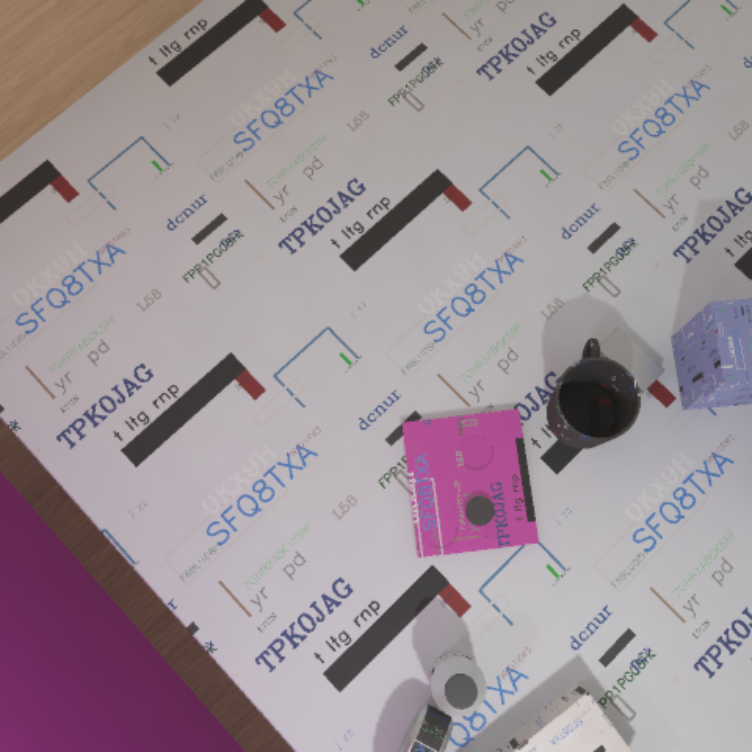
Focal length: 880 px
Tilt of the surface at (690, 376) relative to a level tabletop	90 deg
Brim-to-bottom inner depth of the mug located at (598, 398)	0.086 metres
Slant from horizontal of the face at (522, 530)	0 deg
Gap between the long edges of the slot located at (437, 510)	0.037 metres
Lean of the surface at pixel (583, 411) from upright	90 deg
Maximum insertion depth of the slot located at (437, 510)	0.003 metres
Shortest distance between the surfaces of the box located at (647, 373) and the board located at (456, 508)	0.111 metres
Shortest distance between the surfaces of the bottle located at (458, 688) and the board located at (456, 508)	0.099 metres
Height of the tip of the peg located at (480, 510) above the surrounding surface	0.010 metres
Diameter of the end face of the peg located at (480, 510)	0.031 metres
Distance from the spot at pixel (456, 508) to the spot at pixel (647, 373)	0.261 metres
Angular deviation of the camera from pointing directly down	13 deg
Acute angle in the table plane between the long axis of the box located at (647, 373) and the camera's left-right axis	46 deg
